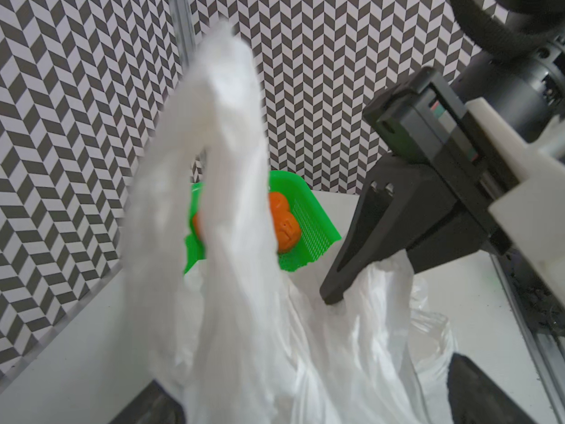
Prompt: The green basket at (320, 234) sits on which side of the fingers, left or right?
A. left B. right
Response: B

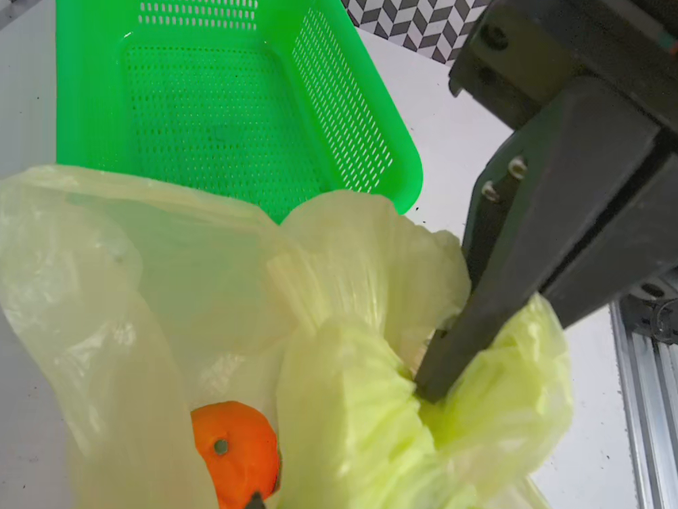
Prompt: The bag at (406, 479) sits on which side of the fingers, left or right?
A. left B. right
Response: B

